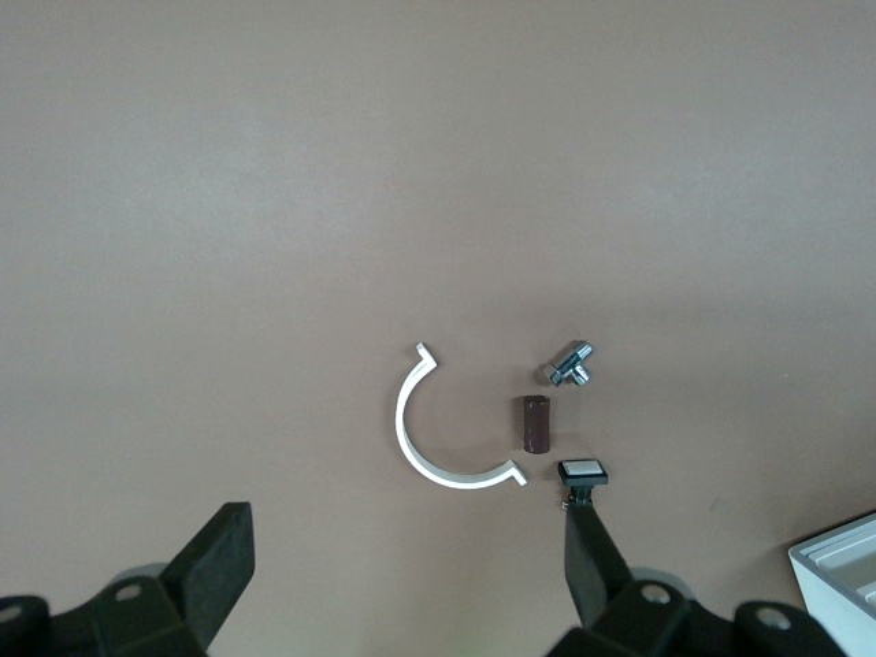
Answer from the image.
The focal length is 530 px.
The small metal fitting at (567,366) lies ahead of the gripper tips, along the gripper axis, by 423 millimetres.
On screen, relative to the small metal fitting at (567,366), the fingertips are lower.
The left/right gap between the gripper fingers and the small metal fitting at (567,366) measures 148 millimetres to the right.
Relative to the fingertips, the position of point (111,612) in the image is lower.
